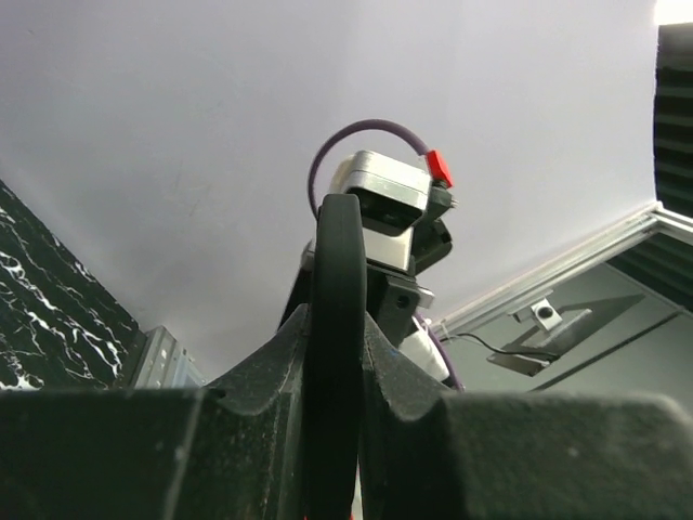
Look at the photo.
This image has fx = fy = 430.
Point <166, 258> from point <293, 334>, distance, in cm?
63.6 centimetres
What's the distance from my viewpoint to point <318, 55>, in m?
0.580 metres
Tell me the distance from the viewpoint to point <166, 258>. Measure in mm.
688 millimetres
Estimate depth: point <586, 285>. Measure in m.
3.211 metres
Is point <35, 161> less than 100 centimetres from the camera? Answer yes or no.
Yes
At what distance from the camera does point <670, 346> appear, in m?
2.654 metres
